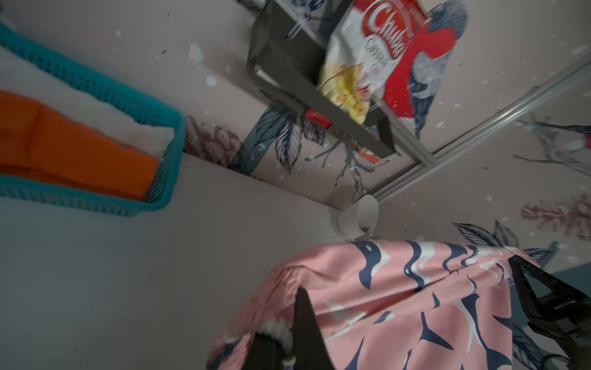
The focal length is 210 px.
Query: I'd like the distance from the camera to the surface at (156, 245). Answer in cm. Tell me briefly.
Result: The depth is 41.5 cm.
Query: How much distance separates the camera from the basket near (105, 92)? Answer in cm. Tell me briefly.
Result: 43.0 cm.
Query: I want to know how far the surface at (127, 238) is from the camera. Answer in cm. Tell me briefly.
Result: Estimated at 39.0 cm.
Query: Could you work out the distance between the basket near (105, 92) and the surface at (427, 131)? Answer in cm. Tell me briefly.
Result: ~88.7 cm
